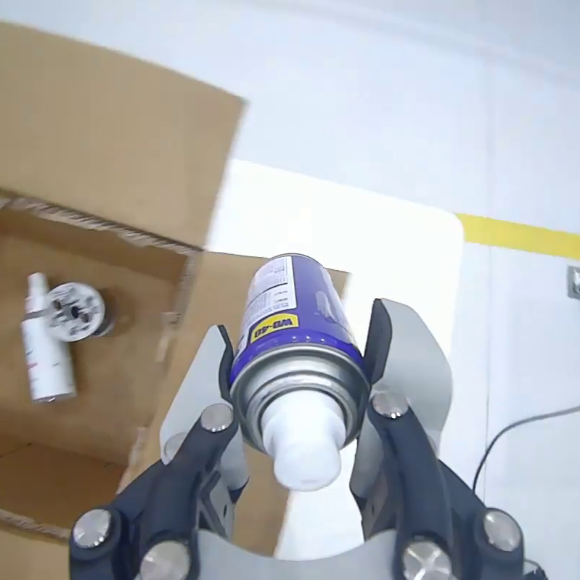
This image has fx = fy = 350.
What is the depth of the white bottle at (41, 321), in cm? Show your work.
Real size ≈ 14.0 cm
Edge pixels: (34, 273), (54, 400)
Size in pixels = √((54 − 34)² + (400 − 273)²) = 129 px
Distance from the camera = focal length × real size ÷ size in pixels = 350 × 14.0 ÷ 129 = 38.0 cm
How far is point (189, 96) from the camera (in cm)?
26.6
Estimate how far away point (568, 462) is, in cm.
110.1
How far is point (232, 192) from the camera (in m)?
0.45
